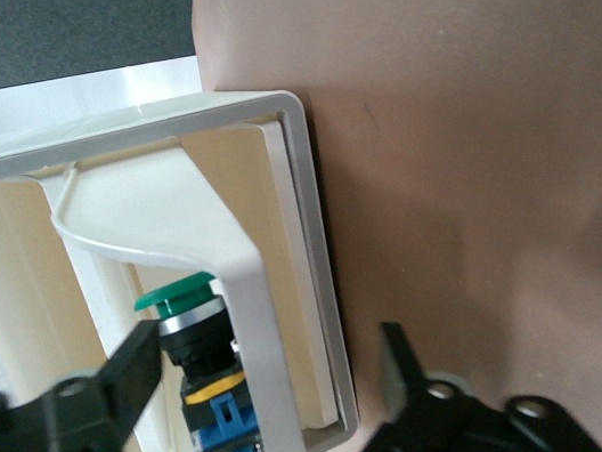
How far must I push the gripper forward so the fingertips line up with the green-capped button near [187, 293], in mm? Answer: 18
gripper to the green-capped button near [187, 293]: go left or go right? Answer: left
